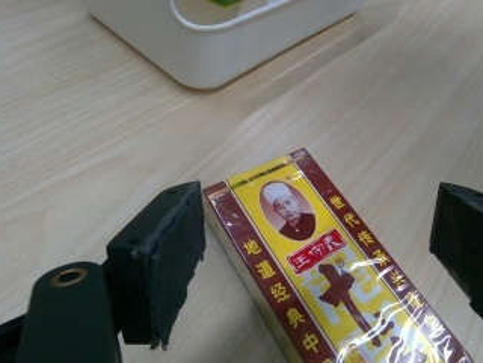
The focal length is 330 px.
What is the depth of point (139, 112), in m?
0.20
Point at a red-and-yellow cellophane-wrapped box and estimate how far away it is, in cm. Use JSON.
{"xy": [344, 307], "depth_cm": 13.1}
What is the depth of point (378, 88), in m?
0.26
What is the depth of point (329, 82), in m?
0.25
